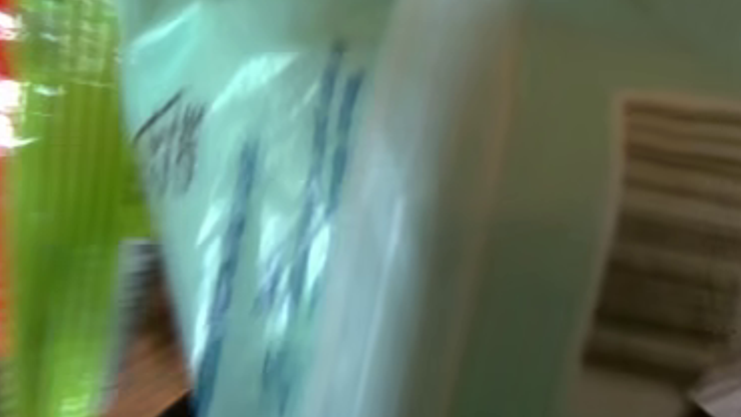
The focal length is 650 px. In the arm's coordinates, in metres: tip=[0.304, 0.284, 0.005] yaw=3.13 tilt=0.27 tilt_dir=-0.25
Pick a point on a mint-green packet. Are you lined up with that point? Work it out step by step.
Mint-green packet: at (609, 143)
Going straight down, the gripper lands at: (455, 331)
Offset right in the picture ≈ 0.020 m
Offset up in the picture ≈ 0.046 m
Picture right, in the arm's axes = (cos(yaw), sin(yaw)) = (cos(3.13), sin(3.13)) = (-1.000, 0.012)
Picture up, in the arm's axes = (-sin(yaw), cos(yaw)) = (-0.012, -1.000)
Move = offset right × picture right + offset up × picture up = 0.020 × (-1.000, 0.012) + 0.046 × (-0.012, -1.000) = (-0.021, -0.046) m
Target = tip + move = (0.304, 0.284) + (-0.021, -0.046) = (0.283, 0.238) m
Length of the move = √((-0.021)² + (-0.046)²) = 0.051 m
Lined up (within 0.02 m)? 0.051 ≥ 0.02, so no
